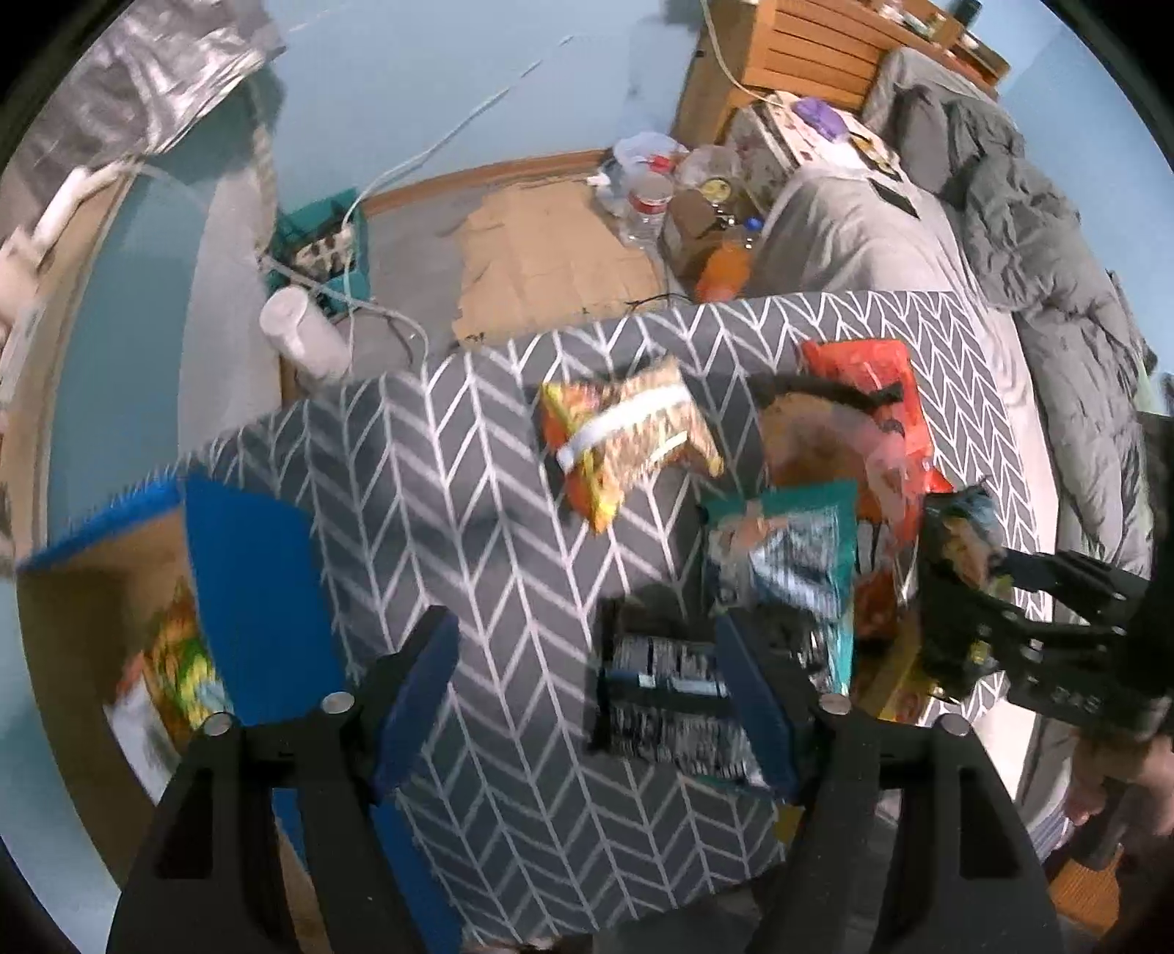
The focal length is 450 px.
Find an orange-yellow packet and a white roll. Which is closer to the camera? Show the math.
Orange-yellow packet: pixel (632, 441), depth ≈ 19.8 cm
White roll: pixel (301, 331), depth ≈ 71.7 cm
Comparison: 19.8 < 71.7
Answer: orange-yellow packet
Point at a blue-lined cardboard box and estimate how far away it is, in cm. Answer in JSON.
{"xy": [250, 588], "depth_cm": 14.9}
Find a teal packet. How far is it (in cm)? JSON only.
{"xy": [793, 558], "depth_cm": 18.3}
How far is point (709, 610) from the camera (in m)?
0.22
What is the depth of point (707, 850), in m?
0.21
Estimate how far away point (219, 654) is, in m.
0.11
